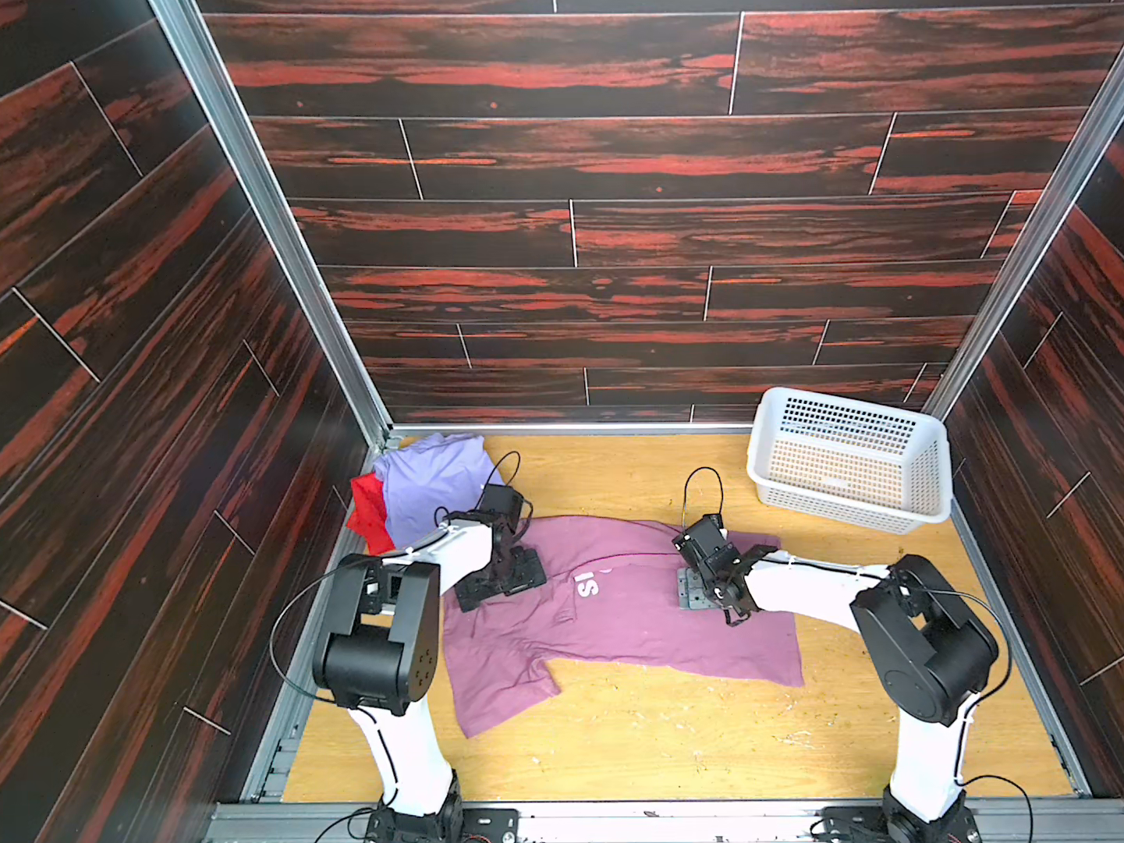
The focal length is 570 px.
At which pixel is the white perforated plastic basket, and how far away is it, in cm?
(863, 464), 115.9 cm
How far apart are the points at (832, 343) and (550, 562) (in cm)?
66.9
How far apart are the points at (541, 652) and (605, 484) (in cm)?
38.6
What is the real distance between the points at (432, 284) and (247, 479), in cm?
43.0
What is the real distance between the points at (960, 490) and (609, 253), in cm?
83.0
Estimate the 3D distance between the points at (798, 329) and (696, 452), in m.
0.312
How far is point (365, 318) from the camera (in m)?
1.046
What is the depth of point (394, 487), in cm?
104.2
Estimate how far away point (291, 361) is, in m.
0.958
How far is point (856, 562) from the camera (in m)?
1.022
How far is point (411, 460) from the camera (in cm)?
108.0
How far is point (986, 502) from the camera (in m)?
1.062
